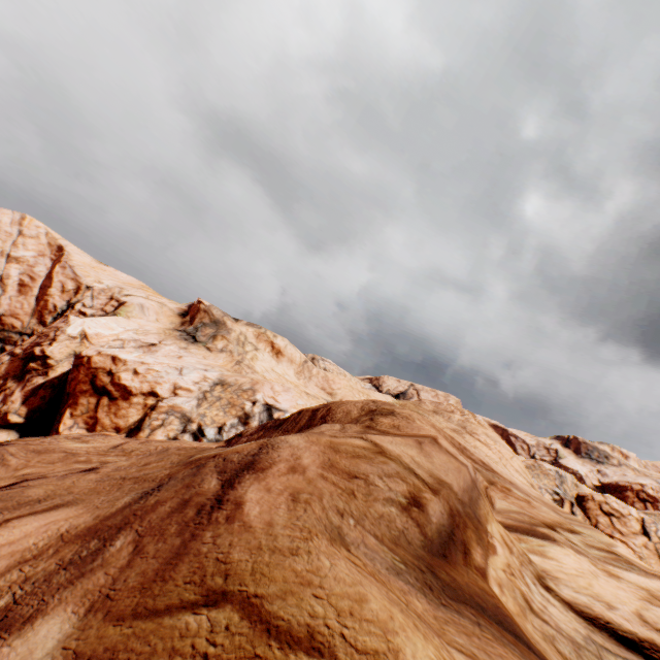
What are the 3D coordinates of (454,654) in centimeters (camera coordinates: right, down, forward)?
(99, 259, 263)

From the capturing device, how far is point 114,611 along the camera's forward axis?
115 inches

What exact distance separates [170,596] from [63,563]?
1611 millimetres

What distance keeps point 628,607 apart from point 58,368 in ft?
106

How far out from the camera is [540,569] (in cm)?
555

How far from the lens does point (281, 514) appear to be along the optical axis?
3.78m

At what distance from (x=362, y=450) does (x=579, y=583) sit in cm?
397

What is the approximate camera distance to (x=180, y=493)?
15.3 feet

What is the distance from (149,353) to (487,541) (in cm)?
3101

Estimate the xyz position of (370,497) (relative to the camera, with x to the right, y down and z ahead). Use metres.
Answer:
(0.60, 2.45, 4.83)

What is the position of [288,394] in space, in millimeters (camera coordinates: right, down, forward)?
(-3449, 5322, 27250)

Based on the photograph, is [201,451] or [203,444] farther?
[203,444]

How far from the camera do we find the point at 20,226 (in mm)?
36406

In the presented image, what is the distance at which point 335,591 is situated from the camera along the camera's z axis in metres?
2.70

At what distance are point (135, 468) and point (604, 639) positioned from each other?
7.73m

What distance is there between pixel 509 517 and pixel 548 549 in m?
0.86

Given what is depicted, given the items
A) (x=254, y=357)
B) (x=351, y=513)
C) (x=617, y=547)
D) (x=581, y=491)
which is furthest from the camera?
(x=581, y=491)

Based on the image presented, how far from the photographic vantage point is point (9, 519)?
410 cm

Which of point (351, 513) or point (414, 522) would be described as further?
point (414, 522)

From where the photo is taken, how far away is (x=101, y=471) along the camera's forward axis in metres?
6.05

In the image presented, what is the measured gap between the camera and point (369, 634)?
2391 mm

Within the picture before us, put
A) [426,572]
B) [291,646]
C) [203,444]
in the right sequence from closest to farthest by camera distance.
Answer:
[291,646], [426,572], [203,444]

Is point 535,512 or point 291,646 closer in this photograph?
point 291,646
